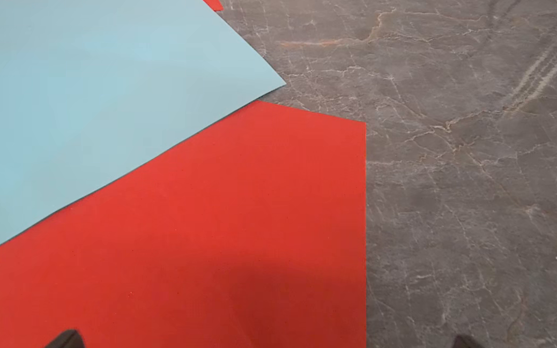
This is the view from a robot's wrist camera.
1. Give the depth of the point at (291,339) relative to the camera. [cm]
17.4 centimeters
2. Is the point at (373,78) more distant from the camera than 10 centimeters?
yes
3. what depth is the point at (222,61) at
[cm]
26.5 centimeters
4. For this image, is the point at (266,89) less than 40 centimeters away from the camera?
yes
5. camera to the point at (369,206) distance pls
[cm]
21.8 centimeters
